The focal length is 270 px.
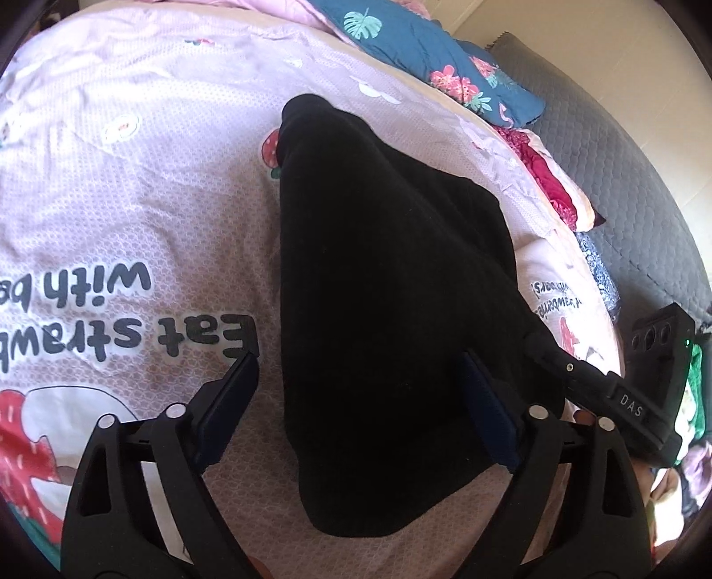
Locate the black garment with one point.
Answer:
[392,285]

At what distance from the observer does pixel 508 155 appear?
0.560 metres

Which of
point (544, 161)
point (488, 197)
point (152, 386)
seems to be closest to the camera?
point (152, 386)

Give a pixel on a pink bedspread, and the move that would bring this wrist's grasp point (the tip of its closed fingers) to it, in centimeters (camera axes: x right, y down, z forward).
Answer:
(147,191), offset (-12.9, -9.2, -0.4)

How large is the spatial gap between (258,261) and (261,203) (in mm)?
44

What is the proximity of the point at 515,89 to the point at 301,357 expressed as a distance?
134.9 cm

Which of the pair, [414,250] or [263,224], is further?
[263,224]

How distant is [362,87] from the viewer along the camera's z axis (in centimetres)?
32.9

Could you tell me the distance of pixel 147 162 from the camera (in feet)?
0.432

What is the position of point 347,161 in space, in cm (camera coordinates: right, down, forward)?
(-0.4, -6.3, 13.1)

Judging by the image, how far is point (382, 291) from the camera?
11.1cm

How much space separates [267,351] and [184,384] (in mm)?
46

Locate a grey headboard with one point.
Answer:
[623, 187]

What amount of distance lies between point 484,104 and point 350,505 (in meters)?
1.132

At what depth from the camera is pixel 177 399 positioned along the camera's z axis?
0.314ft

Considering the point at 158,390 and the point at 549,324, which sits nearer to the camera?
the point at 158,390

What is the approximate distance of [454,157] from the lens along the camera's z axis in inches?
14.20

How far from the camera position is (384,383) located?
10.1 cm

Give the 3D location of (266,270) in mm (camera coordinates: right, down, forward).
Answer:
(-51, -8, 150)

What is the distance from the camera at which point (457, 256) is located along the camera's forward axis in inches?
5.49
